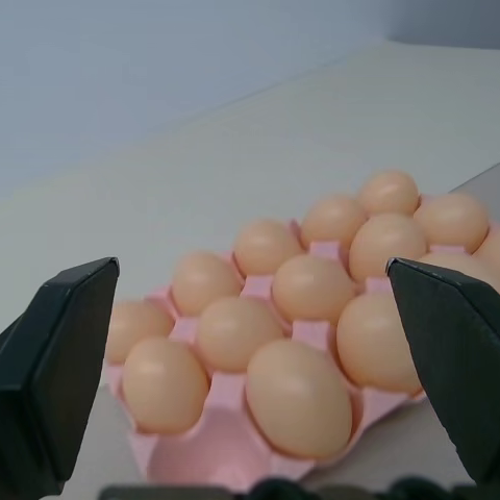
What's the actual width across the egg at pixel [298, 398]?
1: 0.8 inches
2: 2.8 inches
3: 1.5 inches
3
